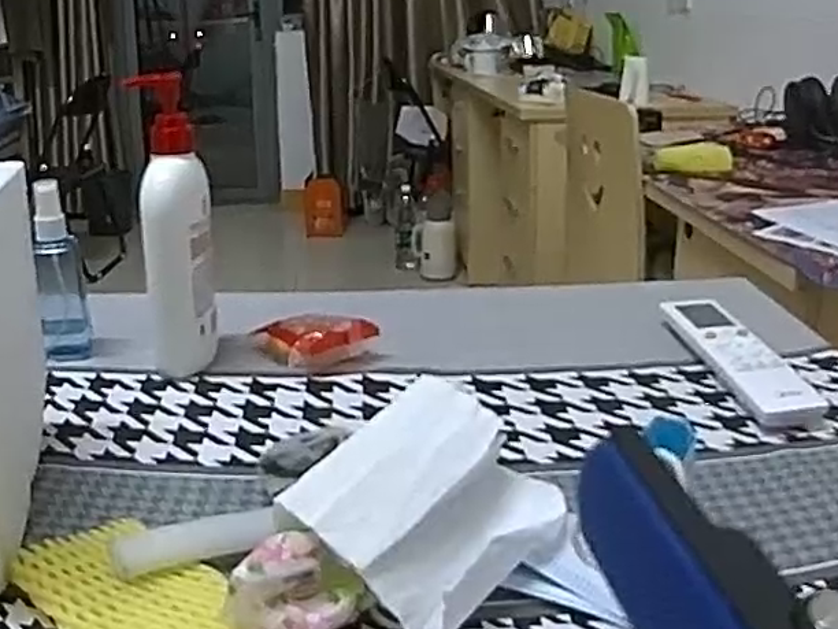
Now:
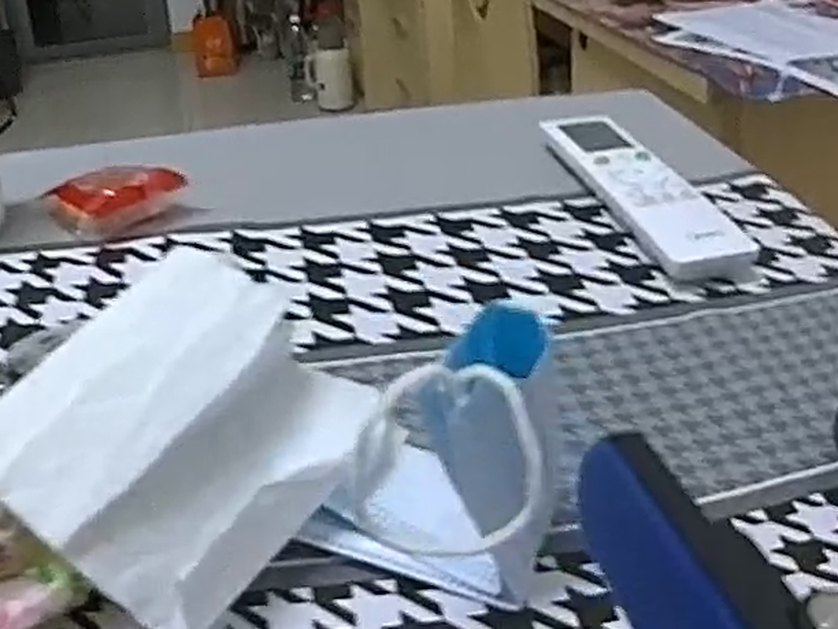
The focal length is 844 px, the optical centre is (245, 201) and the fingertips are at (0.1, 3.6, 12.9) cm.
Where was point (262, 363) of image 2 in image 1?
[485, 461]
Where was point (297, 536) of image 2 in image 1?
[503, 583]
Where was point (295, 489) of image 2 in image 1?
[512, 544]
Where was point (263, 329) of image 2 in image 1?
[488, 438]
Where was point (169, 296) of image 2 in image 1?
[424, 410]
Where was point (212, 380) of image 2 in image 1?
[457, 467]
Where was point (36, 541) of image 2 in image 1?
[343, 566]
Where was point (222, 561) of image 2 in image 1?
[469, 587]
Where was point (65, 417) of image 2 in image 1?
[360, 484]
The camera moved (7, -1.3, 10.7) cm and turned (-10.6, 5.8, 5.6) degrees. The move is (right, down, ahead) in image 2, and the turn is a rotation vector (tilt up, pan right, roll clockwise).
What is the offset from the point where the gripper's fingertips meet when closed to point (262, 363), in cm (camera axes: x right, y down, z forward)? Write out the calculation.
Match in image 1: (485, 461)
Lens distortion: too large to triangulate
Estimated depth ≈ 25.0 cm
Right of the camera = (x - centre x) × depth / focal length = (262 - 245) × 25.0 / 844 = 0.5 cm
Down from the camera = (y - centre y) × depth / focal length = (363 - 201) × 25.0 / 844 = 4.8 cm
Offset = (right, down, depth) - fingertips = (0.5, 4.8, 25.0) - (0.1, 3.6, 12.9) = (0.4, 1.2, 12.1) cm
Is that point where the fingertips would close? no
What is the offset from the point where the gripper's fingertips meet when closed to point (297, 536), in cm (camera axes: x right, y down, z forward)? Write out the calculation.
Match in image 1: (503, 583)
Lens distortion: too large to triangulate
Estimated depth ≈ 23.8 cm
Right of the camera ≈ 1.6 cm
Down from the camera ≈ 10.0 cm
Offset = (right, down, depth) - fingertips = (1.6, 10.0, 23.8) - (0.1, 3.6, 12.9) = (1.5, 6.4, 10.9) cm
Is that point where the fingertips would close? no
